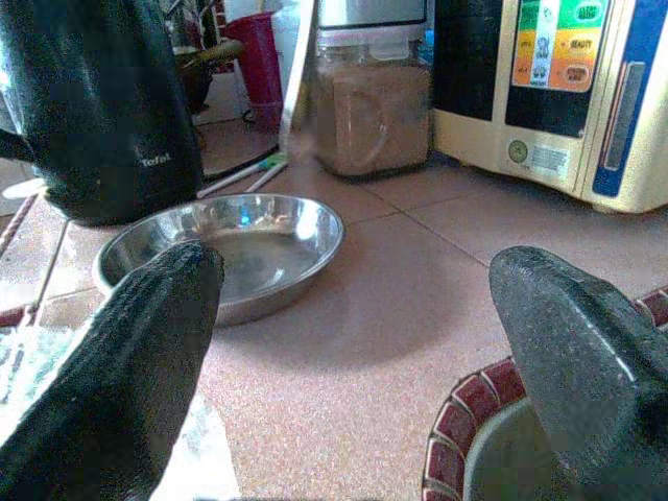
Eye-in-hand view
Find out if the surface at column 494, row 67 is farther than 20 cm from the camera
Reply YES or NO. YES.
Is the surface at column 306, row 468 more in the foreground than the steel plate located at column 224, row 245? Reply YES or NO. YES.
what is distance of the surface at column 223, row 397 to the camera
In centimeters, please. Looks like 19.7 cm.
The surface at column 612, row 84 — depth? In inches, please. The camera is 10.6 in from the surface at column 612, row 84.
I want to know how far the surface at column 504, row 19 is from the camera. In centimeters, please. About 32.5 cm from the camera.
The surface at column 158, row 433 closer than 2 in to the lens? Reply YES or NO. NO.
